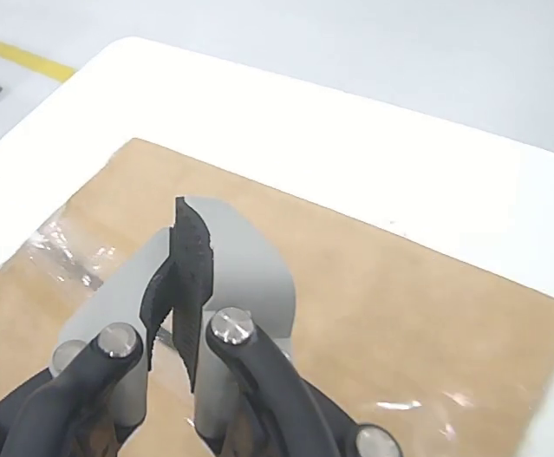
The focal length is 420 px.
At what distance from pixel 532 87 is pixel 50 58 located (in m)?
2.01

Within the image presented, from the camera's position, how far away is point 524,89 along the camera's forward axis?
1.34 metres

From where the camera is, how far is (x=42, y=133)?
62.9cm

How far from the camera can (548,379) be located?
20.2cm

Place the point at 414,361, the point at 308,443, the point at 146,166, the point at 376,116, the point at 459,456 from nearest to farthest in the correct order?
the point at 308,443 → the point at 459,456 → the point at 414,361 → the point at 146,166 → the point at 376,116

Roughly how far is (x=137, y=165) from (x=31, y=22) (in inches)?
100.52

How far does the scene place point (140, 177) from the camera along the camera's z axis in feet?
1.01

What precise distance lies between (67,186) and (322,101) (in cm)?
37.2

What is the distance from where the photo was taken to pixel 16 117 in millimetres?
1687

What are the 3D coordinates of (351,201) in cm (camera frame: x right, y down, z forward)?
(7.3, -2.8, 46.9)

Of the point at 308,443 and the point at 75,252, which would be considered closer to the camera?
the point at 308,443

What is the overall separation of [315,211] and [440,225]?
213 mm

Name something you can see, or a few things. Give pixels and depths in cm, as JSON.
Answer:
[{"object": "box", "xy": [376, 307], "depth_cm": 23.0}]

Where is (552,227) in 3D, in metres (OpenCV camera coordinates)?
(0.243, 0.000, 0.421)

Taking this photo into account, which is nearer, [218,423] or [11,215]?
[218,423]

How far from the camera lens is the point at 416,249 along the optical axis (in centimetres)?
24.7

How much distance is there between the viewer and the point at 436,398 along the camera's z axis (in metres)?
0.20

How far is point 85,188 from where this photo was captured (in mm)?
309
